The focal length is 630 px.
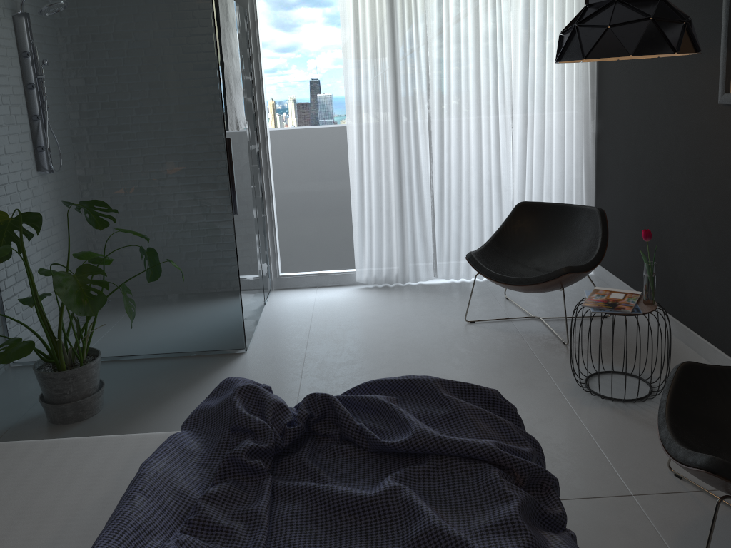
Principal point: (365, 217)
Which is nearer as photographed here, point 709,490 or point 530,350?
point 709,490

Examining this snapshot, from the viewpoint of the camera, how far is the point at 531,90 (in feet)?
15.1

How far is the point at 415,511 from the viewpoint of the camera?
140cm

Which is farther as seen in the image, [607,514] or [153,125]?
[153,125]

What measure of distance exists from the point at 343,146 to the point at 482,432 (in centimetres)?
333

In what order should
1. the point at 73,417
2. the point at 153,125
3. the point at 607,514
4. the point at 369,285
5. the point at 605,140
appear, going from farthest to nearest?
the point at 369,285 → the point at 605,140 → the point at 153,125 → the point at 73,417 → the point at 607,514

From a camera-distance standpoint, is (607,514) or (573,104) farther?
(573,104)

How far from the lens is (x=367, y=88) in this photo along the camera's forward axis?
15.0ft

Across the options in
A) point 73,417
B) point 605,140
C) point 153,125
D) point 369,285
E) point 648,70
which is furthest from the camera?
point 369,285

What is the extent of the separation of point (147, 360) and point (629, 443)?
263 cm

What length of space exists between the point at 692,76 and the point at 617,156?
3.46 feet

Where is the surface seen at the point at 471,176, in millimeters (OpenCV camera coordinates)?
(798, -310, 4747)

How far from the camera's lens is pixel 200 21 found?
3387 mm

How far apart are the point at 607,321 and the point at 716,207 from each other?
3.48 ft

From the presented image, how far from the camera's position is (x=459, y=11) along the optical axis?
4449 mm

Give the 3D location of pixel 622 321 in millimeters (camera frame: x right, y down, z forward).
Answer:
(1592, 644, 3913)

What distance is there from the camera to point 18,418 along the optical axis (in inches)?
123

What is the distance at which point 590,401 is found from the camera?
2.97 m

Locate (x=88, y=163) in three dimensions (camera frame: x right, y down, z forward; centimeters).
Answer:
(-155, -30, 352)

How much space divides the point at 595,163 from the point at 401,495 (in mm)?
3814

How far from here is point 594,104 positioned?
4635mm

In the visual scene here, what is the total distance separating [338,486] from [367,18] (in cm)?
367

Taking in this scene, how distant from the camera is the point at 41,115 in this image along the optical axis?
3.47 metres
